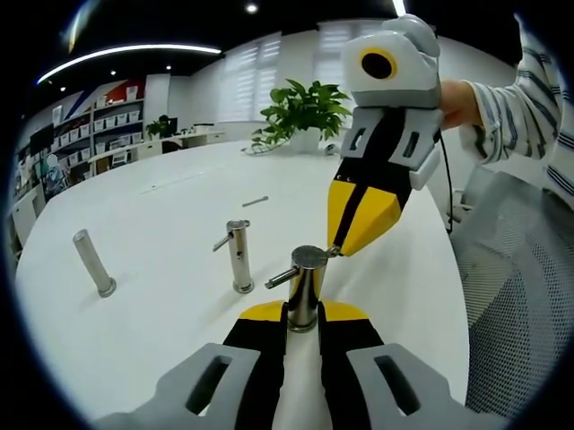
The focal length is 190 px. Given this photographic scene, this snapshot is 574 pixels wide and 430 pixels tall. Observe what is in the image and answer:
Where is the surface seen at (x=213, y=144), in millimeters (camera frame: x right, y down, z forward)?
(-529, -455, 1010)

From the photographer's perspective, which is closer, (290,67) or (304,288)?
(304,288)

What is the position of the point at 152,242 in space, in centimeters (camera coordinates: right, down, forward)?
(-18.3, 2.9, 18.3)

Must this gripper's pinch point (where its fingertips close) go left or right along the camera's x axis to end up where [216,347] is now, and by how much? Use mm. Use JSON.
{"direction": "left", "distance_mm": 35}

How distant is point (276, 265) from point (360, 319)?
117 millimetres

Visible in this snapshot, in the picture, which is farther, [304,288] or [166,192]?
[166,192]

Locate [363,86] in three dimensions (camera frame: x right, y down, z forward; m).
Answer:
(0.051, -0.106, 0.119)

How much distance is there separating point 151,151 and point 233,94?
6.444ft

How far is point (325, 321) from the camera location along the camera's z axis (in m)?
0.080

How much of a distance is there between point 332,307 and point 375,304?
7.6 centimetres

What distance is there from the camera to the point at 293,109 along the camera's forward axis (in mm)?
711

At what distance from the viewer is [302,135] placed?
75.2cm

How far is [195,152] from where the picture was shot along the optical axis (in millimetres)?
766

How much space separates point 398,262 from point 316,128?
27.24 inches

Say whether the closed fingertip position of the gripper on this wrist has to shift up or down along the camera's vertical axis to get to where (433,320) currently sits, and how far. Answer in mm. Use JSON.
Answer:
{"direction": "down", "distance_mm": 34}

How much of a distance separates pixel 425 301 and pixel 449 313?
0.033m

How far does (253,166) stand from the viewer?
536mm

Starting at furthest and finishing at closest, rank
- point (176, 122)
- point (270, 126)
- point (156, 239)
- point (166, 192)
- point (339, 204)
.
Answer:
1. point (176, 122)
2. point (270, 126)
3. point (166, 192)
4. point (156, 239)
5. point (339, 204)

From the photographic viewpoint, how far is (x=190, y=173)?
44.4cm

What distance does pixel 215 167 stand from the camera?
0.514m

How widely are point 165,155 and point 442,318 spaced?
1.074 metres

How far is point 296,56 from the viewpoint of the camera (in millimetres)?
2112

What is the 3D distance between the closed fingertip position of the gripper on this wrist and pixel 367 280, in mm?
85

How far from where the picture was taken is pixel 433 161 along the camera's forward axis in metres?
0.101

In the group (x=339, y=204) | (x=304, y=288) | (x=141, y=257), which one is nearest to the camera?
(x=304, y=288)

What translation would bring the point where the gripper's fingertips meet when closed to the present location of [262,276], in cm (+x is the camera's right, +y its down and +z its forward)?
(-3.8, -0.6, 5.2)
